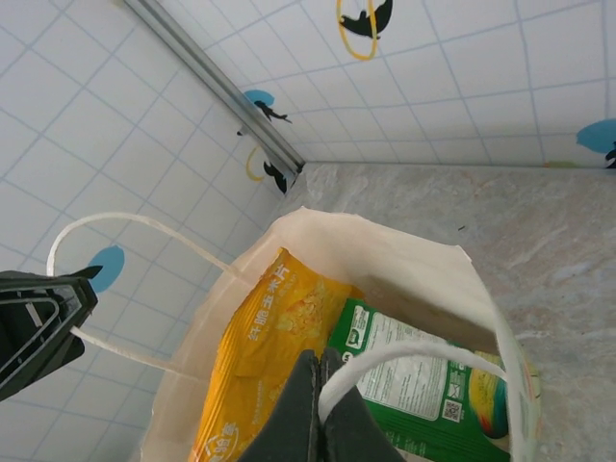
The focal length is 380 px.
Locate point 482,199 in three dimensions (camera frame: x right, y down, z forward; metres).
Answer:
(0.223, -0.041, 0.488)

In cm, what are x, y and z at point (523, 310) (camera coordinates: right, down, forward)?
(22.0, 8.2, 38.9)

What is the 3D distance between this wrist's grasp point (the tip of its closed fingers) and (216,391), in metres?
0.134

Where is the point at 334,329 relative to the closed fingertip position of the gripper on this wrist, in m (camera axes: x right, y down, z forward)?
(0.015, 0.038, 0.184)

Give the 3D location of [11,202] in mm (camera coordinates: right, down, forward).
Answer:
(-417, -40, 516)

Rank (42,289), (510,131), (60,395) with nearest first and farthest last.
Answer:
(42,289), (510,131), (60,395)

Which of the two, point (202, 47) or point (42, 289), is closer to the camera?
point (42, 289)

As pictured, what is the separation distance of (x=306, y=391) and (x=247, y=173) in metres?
0.726

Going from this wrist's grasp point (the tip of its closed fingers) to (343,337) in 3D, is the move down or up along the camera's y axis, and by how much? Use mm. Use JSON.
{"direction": "down", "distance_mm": 42}

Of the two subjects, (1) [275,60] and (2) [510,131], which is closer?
(2) [510,131]

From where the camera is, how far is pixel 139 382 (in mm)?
679

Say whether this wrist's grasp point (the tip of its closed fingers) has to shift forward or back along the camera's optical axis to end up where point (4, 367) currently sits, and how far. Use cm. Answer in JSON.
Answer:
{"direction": "forward", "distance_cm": 9.0}

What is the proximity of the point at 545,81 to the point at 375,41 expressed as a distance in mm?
190

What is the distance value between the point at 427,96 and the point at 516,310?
0.918 feet

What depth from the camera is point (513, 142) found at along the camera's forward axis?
1.572 ft

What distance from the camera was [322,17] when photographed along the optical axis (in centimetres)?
45.2

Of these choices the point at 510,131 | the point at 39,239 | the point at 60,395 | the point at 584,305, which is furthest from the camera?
the point at 60,395

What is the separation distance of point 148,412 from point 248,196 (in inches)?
17.87

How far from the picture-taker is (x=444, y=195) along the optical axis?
1.730 feet

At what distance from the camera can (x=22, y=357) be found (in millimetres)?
188

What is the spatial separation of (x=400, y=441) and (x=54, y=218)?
1.840 ft

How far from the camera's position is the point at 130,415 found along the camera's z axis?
677mm

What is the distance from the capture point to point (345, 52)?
19.08 inches

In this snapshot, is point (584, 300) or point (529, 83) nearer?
point (584, 300)

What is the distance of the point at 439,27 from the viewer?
1.277 ft

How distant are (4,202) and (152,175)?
206mm

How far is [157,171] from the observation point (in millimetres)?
646
